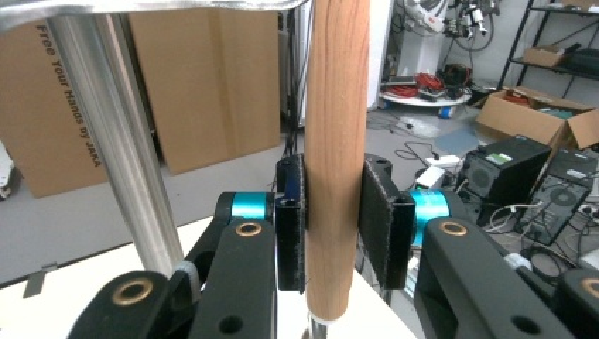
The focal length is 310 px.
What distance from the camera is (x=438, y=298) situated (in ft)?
0.225

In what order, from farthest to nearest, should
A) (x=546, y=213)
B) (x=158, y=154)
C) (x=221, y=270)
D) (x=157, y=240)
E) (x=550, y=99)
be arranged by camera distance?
(x=550, y=99) > (x=158, y=154) > (x=546, y=213) > (x=157, y=240) > (x=221, y=270)

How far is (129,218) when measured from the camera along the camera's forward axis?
11.8cm

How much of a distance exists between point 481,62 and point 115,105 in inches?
133.59

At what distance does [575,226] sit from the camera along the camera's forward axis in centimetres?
146.2

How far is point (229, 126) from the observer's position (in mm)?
1815

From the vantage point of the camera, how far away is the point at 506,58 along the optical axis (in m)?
2.645

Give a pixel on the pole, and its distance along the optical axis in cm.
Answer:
(120, 141), 10.0 cm

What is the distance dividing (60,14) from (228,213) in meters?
0.066

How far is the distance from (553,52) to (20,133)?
10.826ft

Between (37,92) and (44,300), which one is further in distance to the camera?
(37,92)

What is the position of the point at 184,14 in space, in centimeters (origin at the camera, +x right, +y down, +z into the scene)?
(-53.3, -71.5, 141.4)

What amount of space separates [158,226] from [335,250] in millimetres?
71

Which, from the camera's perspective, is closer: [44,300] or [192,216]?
[44,300]

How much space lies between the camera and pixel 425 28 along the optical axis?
238.5 centimetres

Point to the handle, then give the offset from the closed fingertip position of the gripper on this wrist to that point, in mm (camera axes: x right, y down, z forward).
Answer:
(336, 127), offset (2, -18, -24)

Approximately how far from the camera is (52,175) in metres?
1.556

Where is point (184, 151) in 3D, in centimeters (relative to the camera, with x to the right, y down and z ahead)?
(-66.0, -9.9, 176.3)

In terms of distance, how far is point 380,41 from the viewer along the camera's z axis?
7.107 feet
